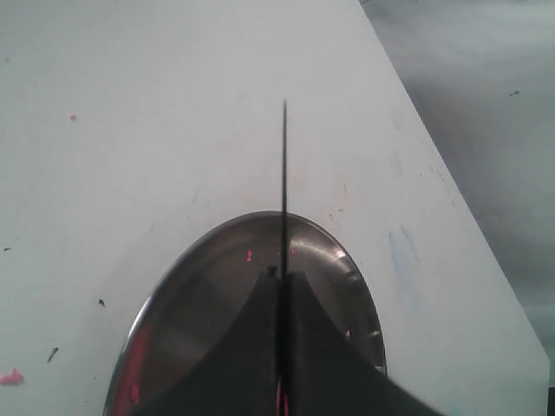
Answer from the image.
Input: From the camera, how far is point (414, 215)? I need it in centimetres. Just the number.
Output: 53.5
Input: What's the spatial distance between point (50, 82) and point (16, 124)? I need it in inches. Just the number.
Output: 1.2
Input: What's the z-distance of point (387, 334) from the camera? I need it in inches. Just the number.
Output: 17.2
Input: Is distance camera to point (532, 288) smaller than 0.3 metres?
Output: Nope.
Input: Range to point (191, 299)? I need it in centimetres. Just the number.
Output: 27.2
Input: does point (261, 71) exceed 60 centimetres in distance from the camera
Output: Nope.
